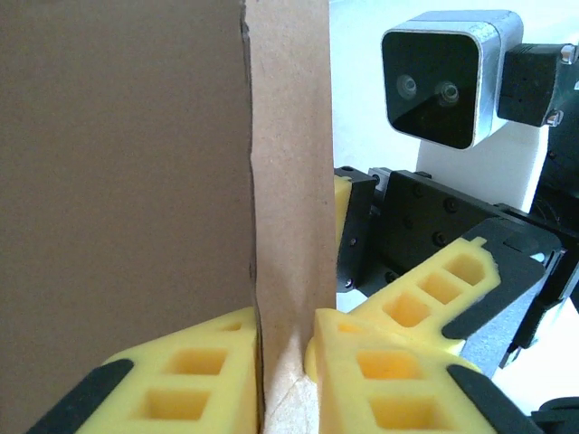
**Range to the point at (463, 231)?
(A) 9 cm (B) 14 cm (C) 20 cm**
B

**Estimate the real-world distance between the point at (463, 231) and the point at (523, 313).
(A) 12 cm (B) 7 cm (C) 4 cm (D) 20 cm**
C

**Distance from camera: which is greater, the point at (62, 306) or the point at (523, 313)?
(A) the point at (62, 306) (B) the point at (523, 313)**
A

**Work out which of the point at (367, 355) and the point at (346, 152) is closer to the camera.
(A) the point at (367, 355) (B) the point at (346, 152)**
A

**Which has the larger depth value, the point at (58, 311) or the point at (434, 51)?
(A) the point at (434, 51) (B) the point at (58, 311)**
B

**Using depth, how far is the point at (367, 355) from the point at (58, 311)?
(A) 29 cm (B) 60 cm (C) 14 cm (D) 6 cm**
C

